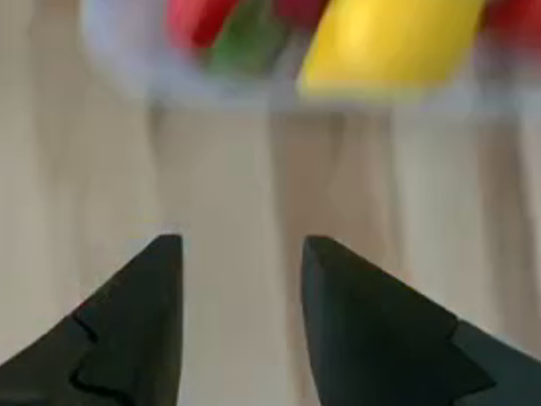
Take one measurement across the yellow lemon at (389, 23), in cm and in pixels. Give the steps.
Physical size ≈ 4.6 cm
Edge pixels: (321, 23), (478, 23)
Size in the image = 478 − 321 = 157 px
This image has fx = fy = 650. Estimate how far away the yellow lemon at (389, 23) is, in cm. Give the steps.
Depth = focal length × physical size / size in the image = 650 × 4.6 / 157 = 19.0 cm
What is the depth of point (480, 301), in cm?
22.0
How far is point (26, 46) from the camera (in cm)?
24.4
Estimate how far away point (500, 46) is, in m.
0.221
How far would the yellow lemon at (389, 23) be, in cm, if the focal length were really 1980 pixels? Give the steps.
Depth = focal length × physical size / size in the image = 1980 × 4.6 / 157 = 58.0 cm
